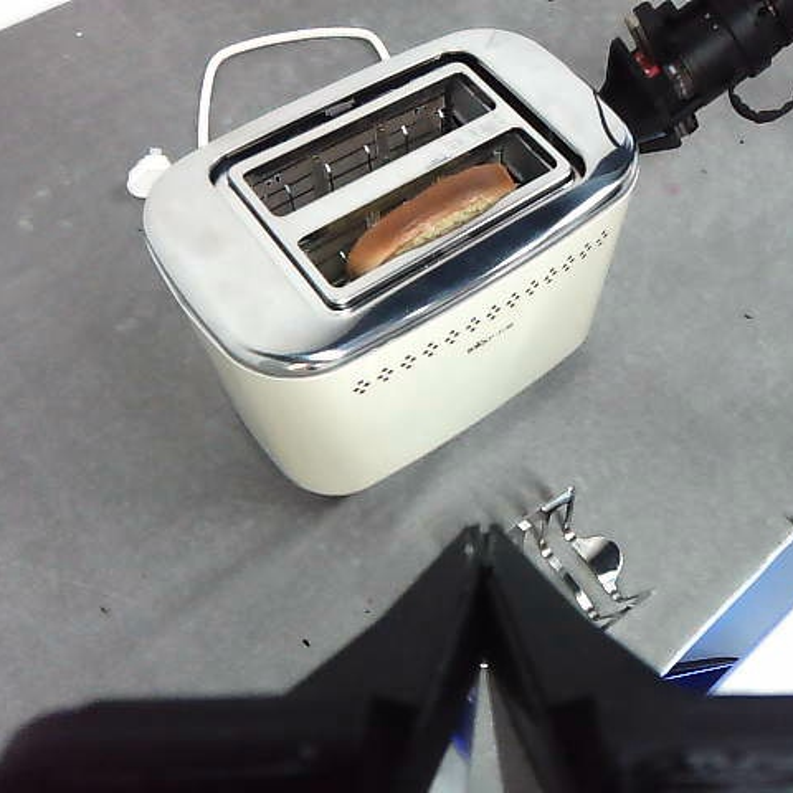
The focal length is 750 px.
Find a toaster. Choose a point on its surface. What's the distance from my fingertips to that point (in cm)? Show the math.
Where the fingertips would meet: pixel (480, 549), depth ≈ 13.3 cm
Toaster: pixel (349, 375), depth ≈ 35.3 cm
Ahead = object depth - fingertip depth = 35.3 - 13.3 = 22.0 cm
Right of the fingertips ≈ -6.2 cm
Down from the fingertips ≈ -3.7 cm
Straight-line distance = √(ahead² + right² + down²) = √(22.0² + (-6.2)² + (-3.7)²) = 23.2 cm
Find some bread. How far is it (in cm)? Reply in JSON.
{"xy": [471, 190], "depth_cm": 38.2}
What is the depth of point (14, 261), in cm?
57.0
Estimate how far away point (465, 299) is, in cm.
36.4
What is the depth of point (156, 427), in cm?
51.3
